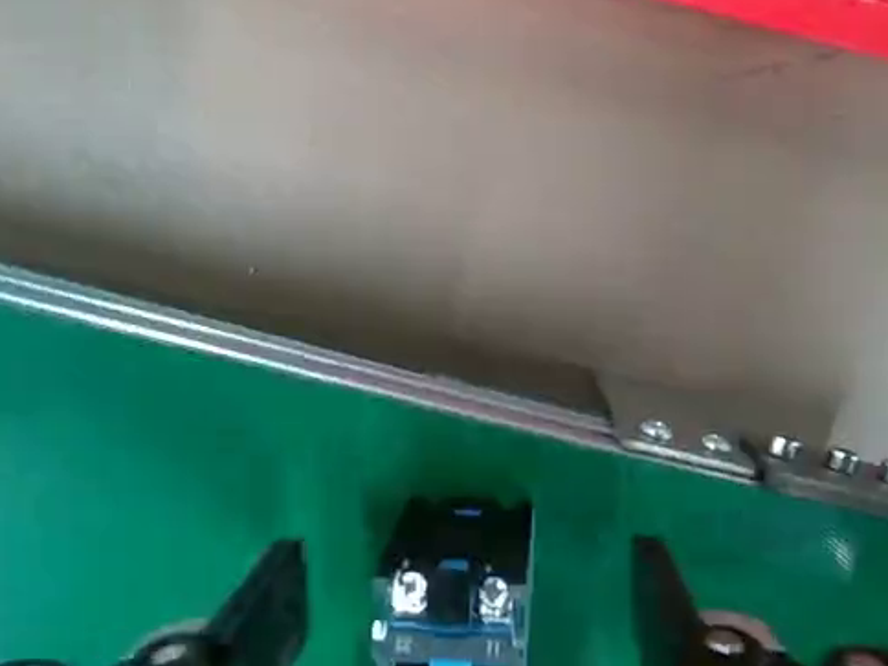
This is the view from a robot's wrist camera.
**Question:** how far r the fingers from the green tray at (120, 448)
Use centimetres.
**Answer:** 9.0 centimetres.

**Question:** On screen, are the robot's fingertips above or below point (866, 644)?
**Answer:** Above.

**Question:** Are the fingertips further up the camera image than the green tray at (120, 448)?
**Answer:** No.

